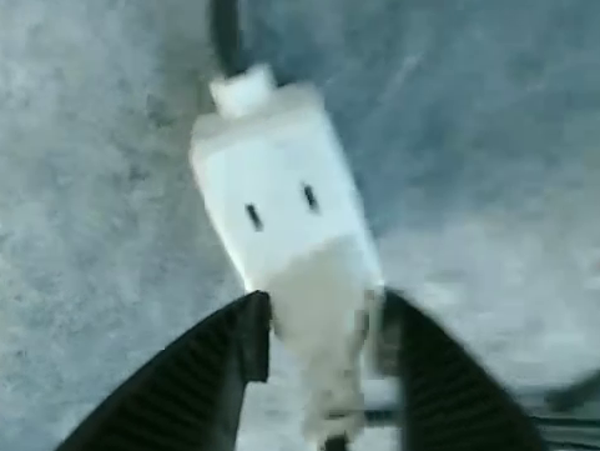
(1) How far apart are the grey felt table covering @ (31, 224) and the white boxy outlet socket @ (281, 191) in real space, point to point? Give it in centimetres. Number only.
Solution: 6.3
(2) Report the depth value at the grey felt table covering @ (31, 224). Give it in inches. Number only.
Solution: 5.5
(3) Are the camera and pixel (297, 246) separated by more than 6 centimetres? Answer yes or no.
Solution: yes
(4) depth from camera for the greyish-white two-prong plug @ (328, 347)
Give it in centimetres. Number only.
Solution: 13.0
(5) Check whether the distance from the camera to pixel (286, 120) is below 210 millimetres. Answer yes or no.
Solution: yes
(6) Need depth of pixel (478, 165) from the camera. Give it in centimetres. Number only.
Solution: 13.9
